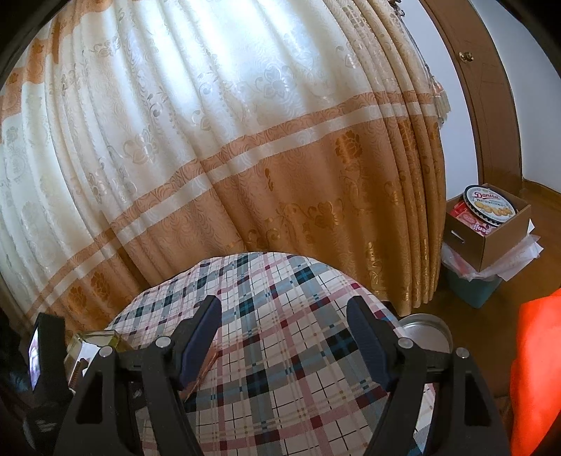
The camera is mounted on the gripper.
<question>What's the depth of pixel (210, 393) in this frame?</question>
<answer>Approximately 0.162 metres.</answer>
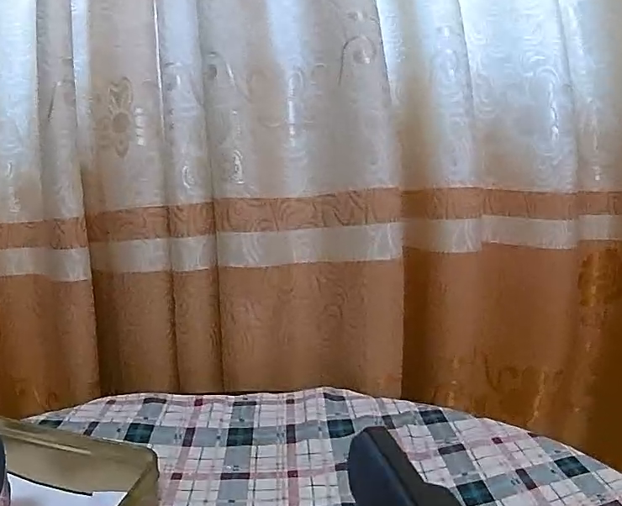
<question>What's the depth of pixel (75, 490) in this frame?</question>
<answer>Approximately 0.283 metres.</answer>
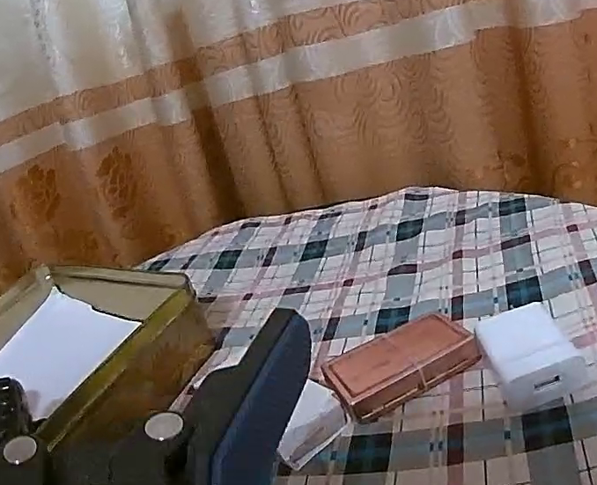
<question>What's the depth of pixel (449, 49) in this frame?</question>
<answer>Approximately 0.424 metres.</answer>
